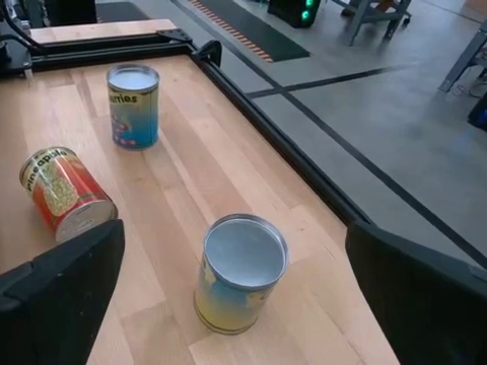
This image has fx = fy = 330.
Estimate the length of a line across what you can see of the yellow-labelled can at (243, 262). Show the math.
Physical size ≈ 11.2 cm
Edges: (230, 333), (253, 215)
Size in the image = √((253 − 230)² + (333 − 215)²) = 120 px
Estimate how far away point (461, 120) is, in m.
2.367
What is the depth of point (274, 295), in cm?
33.8
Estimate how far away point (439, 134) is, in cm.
220.5
